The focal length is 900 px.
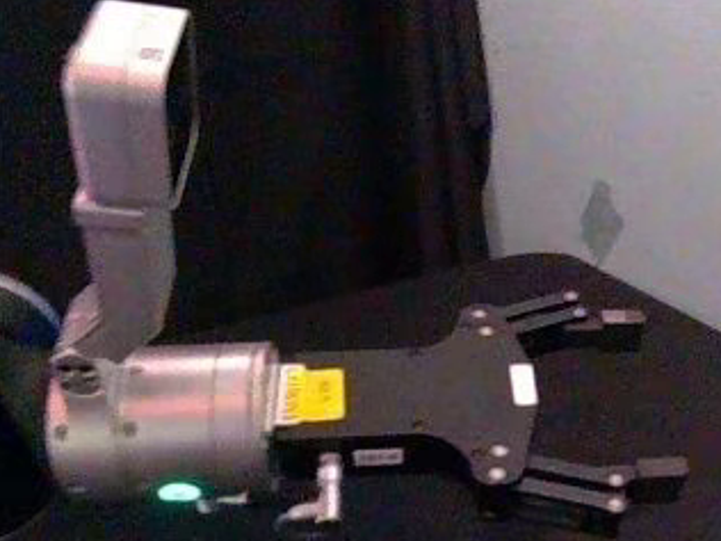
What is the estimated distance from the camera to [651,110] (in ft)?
2.214

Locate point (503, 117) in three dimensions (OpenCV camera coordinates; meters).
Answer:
(0.145, -0.153, 0.913)

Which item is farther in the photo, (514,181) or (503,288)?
(514,181)

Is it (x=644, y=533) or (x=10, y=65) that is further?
(x=10, y=65)

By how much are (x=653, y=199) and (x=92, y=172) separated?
54.2cm

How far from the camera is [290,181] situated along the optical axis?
3.108 ft

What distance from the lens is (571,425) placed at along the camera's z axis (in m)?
0.551

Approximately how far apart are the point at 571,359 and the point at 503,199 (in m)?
0.349

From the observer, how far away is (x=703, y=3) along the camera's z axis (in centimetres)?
59.4

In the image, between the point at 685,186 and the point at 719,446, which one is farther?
the point at 685,186

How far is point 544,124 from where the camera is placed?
835mm

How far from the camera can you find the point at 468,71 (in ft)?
3.022

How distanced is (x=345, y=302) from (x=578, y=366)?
252 mm

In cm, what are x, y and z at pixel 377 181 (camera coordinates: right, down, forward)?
(2.1, -9.3, 97.8)

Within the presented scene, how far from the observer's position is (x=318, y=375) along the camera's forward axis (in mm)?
340

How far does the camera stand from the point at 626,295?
72.9 centimetres

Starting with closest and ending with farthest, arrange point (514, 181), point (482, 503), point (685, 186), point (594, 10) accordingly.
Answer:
point (482, 503) < point (685, 186) < point (594, 10) < point (514, 181)

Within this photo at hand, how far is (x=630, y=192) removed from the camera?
0.726 m

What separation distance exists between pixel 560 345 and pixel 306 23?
0.626 metres

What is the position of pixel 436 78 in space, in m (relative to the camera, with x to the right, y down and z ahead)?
(0.080, -0.191, 0.924)

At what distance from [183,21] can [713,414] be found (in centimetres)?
41.8

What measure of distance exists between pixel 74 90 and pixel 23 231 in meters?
0.691

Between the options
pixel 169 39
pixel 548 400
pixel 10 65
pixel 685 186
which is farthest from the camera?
pixel 10 65
